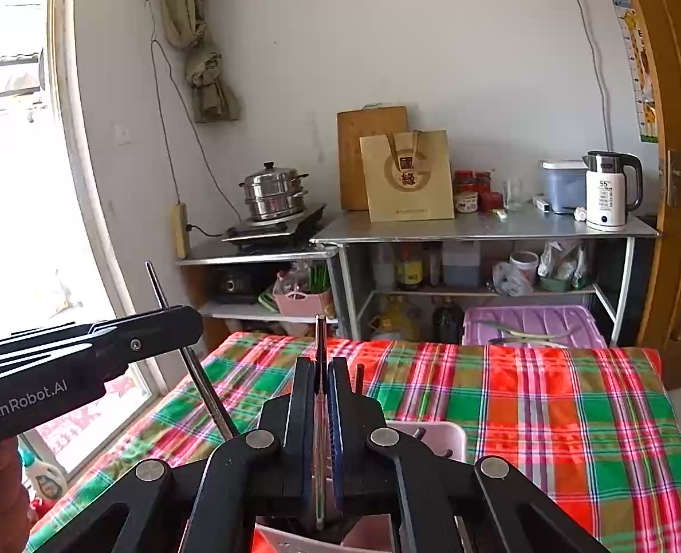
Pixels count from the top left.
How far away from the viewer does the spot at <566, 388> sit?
396 millimetres
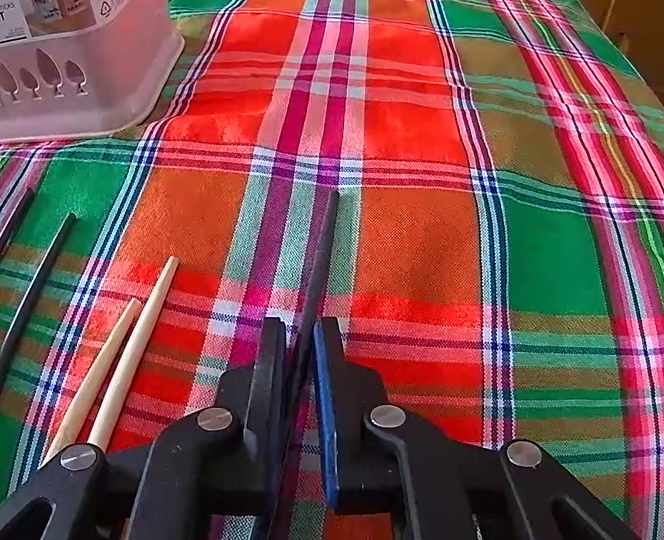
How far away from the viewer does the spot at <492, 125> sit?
182 millimetres
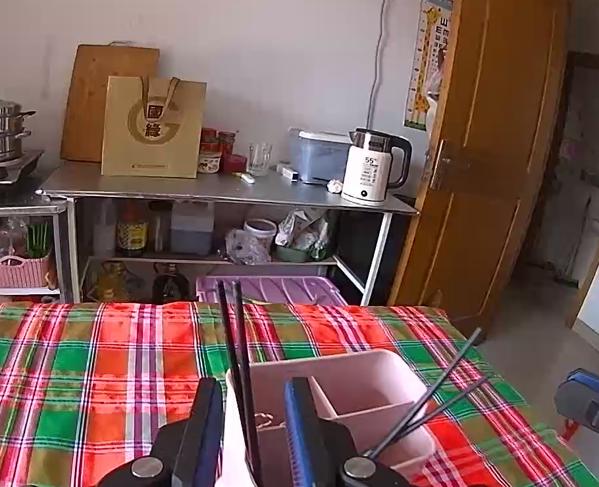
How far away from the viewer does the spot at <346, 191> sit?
1323 millimetres
